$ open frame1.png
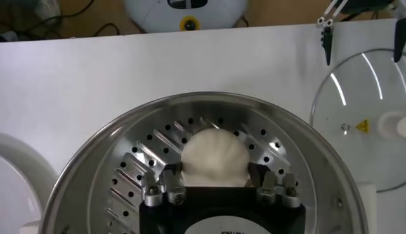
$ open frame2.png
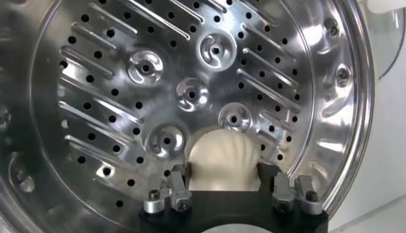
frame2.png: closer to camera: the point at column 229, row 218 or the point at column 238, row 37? point at column 229, row 218
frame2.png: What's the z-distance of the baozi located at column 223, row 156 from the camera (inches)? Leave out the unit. 9.1
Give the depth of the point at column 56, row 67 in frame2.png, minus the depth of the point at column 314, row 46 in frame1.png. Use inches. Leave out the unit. -8.3
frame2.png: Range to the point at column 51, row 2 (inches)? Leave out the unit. 8.0
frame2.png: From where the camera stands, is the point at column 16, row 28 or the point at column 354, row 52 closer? point at column 16, row 28
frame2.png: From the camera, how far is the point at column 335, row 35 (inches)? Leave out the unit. 8.6
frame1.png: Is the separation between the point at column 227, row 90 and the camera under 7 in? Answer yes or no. No.
